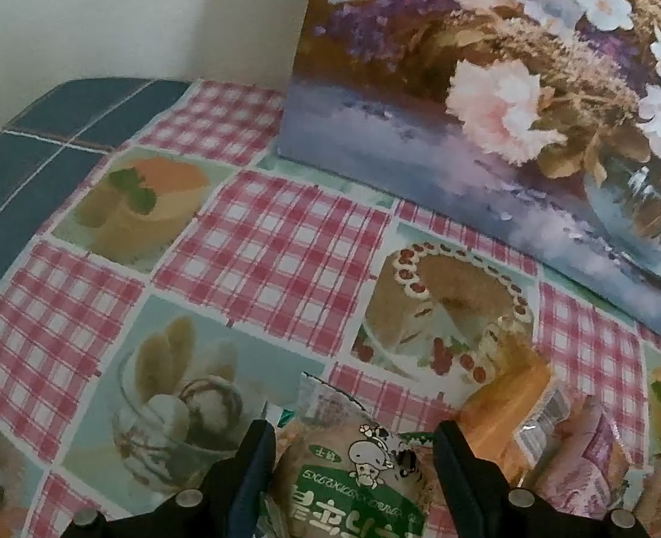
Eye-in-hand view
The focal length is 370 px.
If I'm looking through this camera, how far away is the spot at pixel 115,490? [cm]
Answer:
approx. 13.2 centimetres
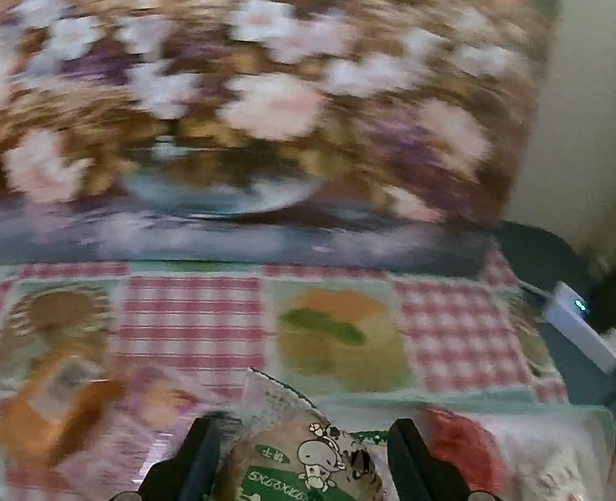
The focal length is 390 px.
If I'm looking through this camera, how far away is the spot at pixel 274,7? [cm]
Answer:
approx. 25.2 centimetres
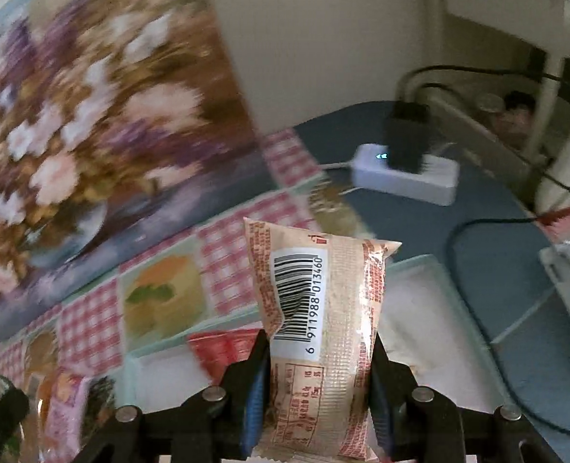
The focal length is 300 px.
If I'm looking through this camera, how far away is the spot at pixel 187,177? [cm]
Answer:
approx. 32.4 centimetres
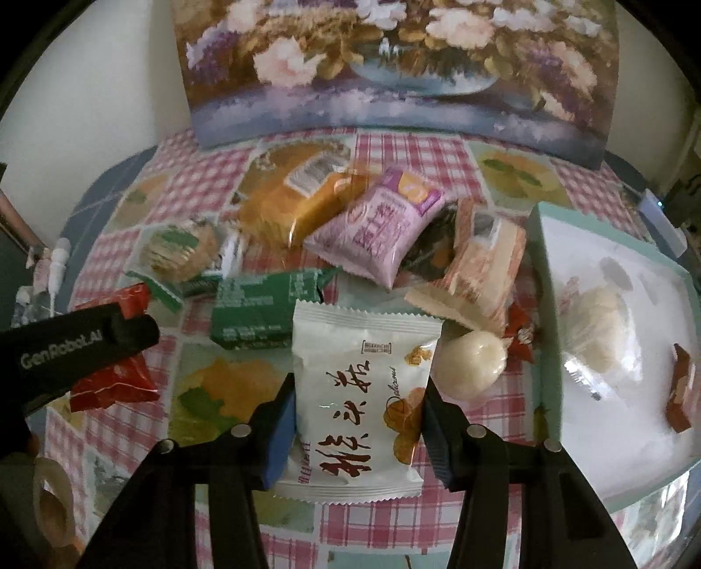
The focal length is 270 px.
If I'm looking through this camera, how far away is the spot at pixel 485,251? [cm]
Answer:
approx. 14.0 centimetres
